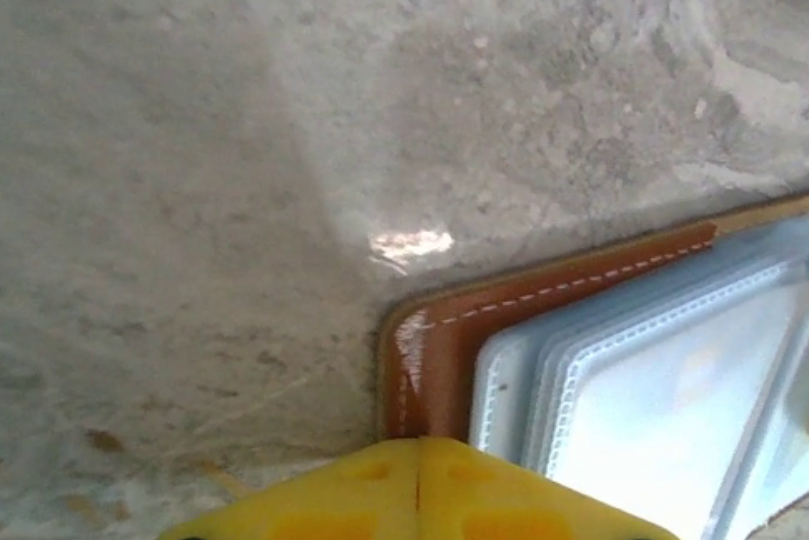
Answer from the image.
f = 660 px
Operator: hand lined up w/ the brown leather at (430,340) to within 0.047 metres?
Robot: Yes.
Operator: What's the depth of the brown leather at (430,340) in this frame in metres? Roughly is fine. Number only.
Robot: 0.08
